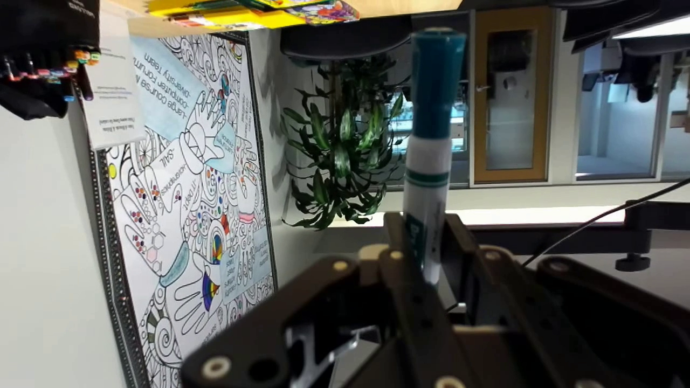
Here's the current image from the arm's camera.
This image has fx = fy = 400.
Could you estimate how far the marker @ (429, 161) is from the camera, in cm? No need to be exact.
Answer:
14 centimetres
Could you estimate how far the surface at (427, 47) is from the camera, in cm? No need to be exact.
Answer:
12 centimetres
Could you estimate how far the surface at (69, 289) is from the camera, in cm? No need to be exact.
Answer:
98 centimetres
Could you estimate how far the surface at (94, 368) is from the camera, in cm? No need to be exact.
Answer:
105 centimetres
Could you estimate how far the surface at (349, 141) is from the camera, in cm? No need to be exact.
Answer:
234 centimetres
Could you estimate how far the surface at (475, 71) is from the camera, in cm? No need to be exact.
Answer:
465 centimetres
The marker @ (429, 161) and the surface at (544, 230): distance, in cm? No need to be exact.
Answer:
34 centimetres
